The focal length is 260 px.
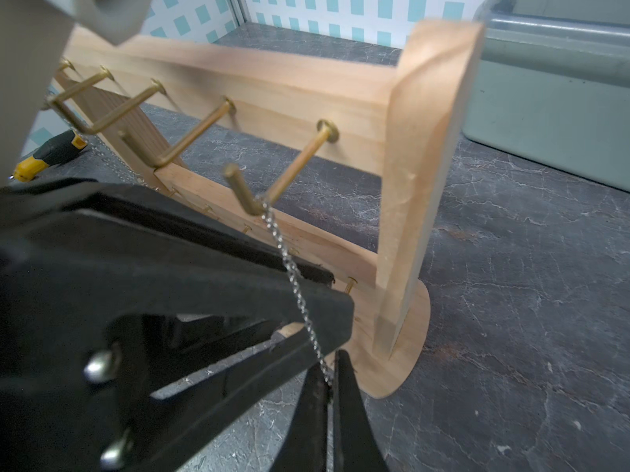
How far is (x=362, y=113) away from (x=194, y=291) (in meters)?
0.055

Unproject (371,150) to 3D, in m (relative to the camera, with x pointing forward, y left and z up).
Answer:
(0.068, -0.015, 0.021)

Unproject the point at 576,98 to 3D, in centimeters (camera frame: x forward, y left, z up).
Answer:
(19.5, -20.5, 10.0)

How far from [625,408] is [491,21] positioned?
0.267 meters

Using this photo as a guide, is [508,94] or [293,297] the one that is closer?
[293,297]

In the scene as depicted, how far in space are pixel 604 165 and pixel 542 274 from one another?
111mm

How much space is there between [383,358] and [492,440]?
7.6 centimetres

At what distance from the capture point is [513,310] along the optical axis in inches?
7.70

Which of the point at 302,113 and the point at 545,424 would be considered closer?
the point at 302,113

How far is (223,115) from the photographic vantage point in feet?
0.316

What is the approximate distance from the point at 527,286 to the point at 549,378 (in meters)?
0.061

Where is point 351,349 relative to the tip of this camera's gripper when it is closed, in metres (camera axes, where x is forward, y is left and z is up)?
(0.099, -0.023, -0.029)

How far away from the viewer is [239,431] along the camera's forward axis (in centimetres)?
19.2

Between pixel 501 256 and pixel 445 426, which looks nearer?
pixel 445 426

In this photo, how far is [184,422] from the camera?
2.85 inches

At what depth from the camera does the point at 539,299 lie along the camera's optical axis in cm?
19.5

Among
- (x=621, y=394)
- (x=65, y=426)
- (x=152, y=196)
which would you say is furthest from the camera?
(x=621, y=394)

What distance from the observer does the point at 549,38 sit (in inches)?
7.05

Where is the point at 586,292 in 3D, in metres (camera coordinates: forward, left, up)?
(0.191, -0.205, -0.040)

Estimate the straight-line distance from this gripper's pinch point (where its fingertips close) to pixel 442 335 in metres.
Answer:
0.137

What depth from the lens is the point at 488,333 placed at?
0.191 meters

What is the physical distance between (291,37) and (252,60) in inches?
22.53

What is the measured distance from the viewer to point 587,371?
0.168 meters

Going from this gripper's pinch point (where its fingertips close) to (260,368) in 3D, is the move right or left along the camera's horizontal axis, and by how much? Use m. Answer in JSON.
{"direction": "left", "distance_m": 0.021}

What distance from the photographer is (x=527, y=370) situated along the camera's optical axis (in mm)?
175

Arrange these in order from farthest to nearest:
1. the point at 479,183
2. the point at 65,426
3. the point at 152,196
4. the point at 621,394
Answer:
the point at 479,183, the point at 621,394, the point at 152,196, the point at 65,426

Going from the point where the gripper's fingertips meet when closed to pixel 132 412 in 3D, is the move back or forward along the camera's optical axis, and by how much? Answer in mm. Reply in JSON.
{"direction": "back", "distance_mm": 28}
